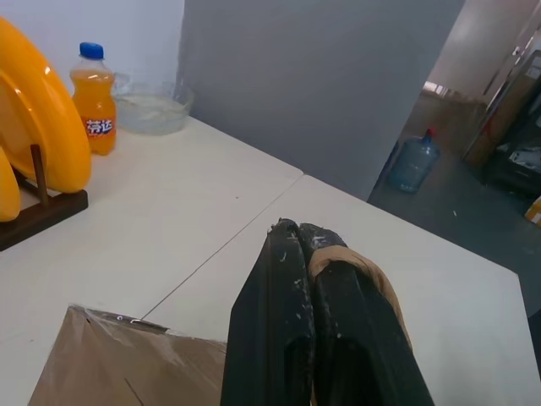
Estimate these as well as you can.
How long would a straight line from the orange soda bottle located at (93,99) to the point at (16,66) be, in cm? (Use 'unknown' if it's out of view.)
Answer:
20.0 centimetres
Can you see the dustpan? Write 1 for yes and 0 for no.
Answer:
0
How far is the point at (17,260) from me, looking through this camera, in cm?
Answer:
33.8 centimetres
What's the distance from my viewpoint to the yellow plates located at (39,126), in cm? (Use 'unknown' if it's out of view.)
Answer:
30.4 centimetres
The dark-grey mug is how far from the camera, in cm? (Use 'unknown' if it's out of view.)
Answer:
unknown
